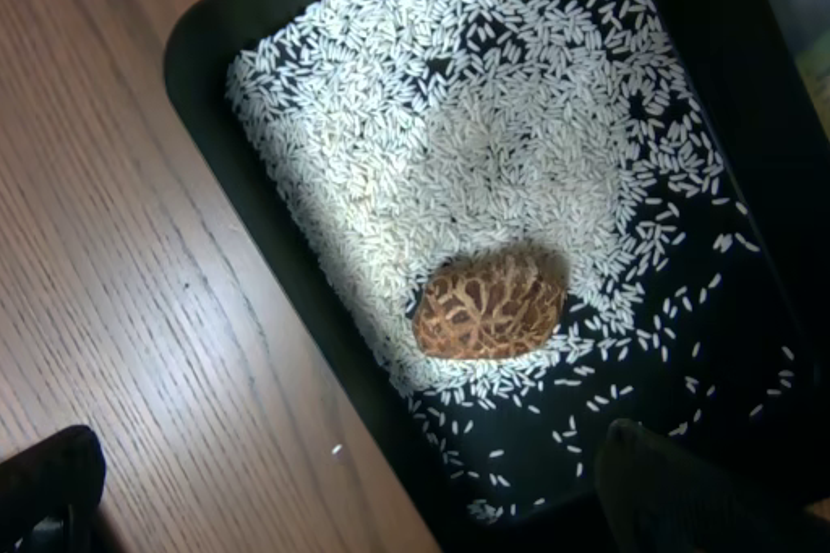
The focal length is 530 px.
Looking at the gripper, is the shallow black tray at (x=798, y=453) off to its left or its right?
right

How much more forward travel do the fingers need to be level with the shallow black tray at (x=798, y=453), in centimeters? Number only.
9.5

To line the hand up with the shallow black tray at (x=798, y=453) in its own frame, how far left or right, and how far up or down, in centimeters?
right by 19.2, down by 9.8

